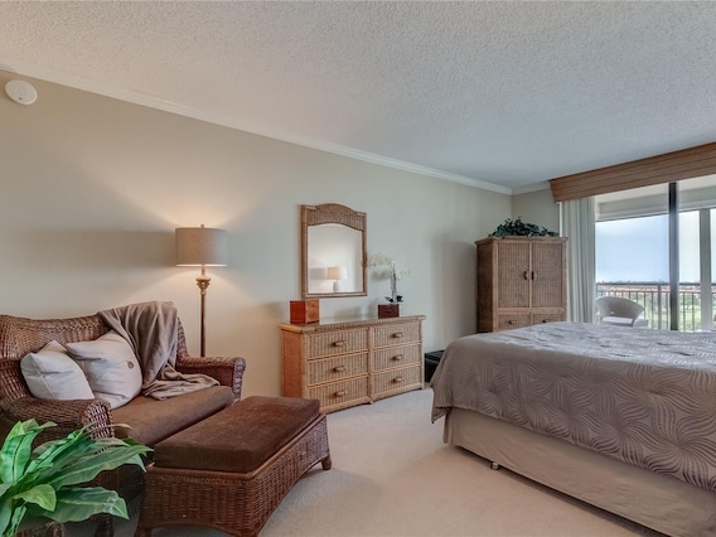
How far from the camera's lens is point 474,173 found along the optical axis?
4.65 m

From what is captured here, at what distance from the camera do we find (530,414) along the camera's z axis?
80.0 inches

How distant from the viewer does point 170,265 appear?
2.84m

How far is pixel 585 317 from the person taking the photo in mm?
4648

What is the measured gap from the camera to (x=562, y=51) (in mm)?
2094

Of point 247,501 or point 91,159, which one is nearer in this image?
point 247,501

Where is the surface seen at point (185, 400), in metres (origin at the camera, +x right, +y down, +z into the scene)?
(-0.94, 0.72, 2.10)

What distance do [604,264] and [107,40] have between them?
5.21 metres

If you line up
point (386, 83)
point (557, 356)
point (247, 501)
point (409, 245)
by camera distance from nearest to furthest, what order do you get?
point (247, 501)
point (557, 356)
point (386, 83)
point (409, 245)

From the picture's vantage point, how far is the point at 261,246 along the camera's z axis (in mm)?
3269

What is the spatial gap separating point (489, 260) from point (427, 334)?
1162 mm

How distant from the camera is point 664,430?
5.14 ft

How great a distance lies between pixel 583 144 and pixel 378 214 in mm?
2074

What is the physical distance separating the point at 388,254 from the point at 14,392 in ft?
10.2

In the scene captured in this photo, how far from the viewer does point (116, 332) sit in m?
2.32

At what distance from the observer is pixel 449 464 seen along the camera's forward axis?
2325mm

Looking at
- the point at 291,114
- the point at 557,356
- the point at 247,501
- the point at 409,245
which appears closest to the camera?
the point at 247,501

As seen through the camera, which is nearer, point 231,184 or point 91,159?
point 91,159

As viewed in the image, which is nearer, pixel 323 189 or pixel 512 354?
pixel 512 354

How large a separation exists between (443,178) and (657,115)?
2176mm

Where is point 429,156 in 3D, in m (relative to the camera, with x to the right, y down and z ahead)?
(0.76, -1.19, 4.03)

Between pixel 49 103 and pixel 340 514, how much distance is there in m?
2.94

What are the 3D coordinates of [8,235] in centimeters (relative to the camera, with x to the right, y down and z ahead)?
(-206, -20, 229)
